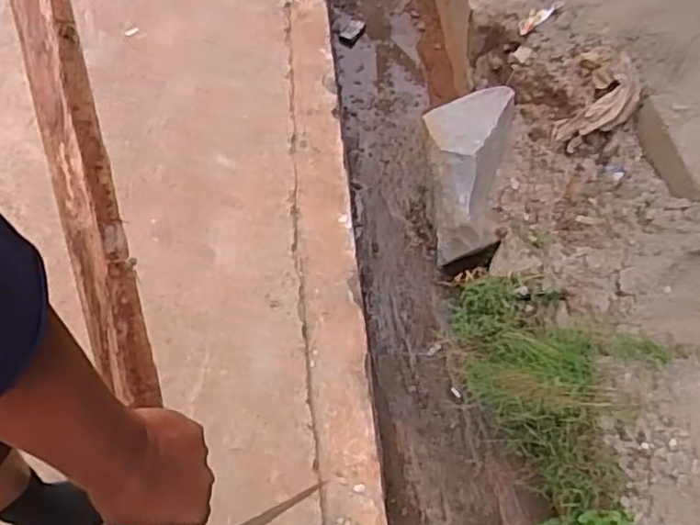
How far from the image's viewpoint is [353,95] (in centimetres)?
238.5

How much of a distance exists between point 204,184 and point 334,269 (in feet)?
1.31

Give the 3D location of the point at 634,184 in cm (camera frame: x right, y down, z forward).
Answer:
(69.2, -18.9, 156.5)

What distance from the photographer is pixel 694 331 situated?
1385mm

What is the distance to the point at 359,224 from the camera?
2.09m

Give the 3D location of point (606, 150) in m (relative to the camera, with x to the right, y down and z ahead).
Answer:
(0.659, -0.286, 1.651)

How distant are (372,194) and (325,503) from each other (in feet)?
3.97

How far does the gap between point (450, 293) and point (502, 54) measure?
76.3 centimetres

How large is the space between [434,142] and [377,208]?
34.9 cm

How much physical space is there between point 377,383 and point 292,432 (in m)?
0.65

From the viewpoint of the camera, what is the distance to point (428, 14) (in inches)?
97.20

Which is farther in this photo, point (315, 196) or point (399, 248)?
point (399, 248)

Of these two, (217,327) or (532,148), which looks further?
(532,148)

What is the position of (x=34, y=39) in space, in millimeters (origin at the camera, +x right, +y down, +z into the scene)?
(-237, -168, 482)

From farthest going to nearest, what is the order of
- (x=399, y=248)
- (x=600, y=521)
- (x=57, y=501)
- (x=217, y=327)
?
(x=399, y=248) > (x=217, y=327) > (x=600, y=521) > (x=57, y=501)

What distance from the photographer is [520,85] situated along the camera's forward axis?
1898 mm

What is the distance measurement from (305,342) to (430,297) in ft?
2.32

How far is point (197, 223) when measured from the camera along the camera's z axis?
148.6 centimetres

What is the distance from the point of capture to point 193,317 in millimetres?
1338

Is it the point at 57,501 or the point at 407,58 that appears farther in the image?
the point at 407,58

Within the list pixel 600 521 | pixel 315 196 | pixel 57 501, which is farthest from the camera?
pixel 315 196

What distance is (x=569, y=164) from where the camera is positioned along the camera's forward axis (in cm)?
173.1

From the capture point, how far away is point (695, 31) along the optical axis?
1.69 metres
